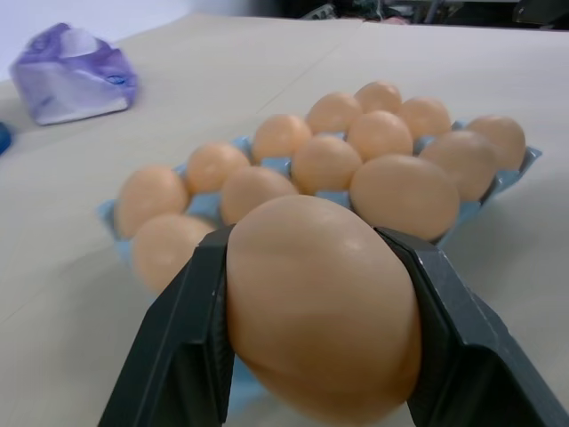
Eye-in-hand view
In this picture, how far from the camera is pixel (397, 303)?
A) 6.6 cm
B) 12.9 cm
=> A
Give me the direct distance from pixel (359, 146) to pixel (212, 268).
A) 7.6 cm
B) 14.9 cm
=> B
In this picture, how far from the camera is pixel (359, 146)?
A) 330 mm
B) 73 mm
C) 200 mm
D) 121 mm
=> C
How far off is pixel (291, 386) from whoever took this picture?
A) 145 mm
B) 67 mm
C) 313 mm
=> B
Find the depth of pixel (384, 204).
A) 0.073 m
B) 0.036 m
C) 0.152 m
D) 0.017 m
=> C
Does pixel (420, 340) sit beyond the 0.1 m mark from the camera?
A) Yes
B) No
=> B
